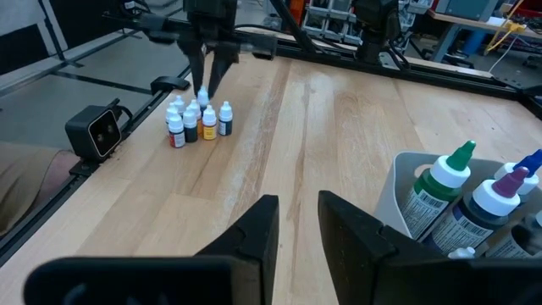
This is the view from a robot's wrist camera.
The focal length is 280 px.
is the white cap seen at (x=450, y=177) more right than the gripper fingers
Yep
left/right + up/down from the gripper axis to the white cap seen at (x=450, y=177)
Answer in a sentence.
The sideways and vertical offset from the gripper's axis to the white cap seen at (x=450, y=177) is 138 mm to the right and 43 mm down.
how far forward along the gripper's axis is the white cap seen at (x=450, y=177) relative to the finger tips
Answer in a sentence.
Along the gripper's pointing direction, the white cap seen at (x=450, y=177) lies ahead of the fingertips by 110 mm.
